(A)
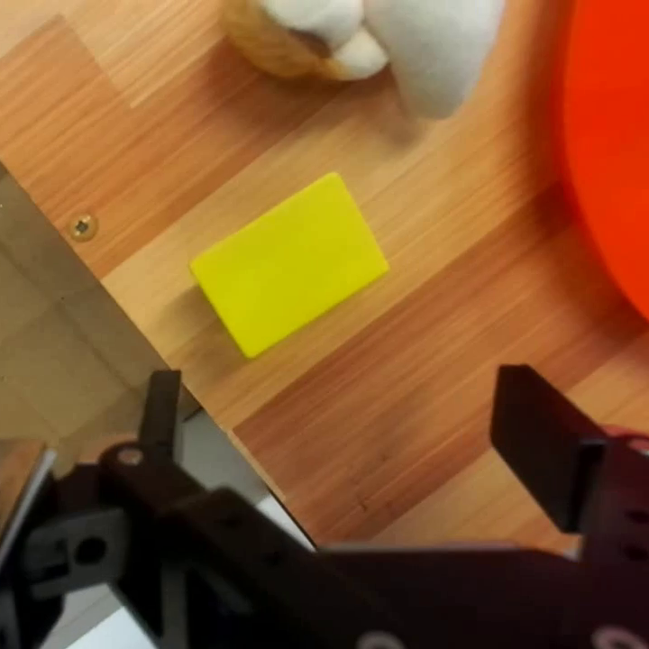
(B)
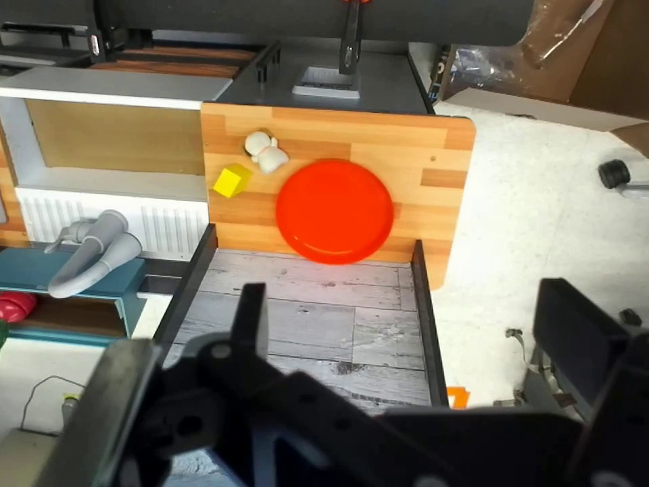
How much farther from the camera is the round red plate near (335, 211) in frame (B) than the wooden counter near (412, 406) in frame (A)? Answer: 575 mm
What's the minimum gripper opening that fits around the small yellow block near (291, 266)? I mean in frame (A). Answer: 26 mm
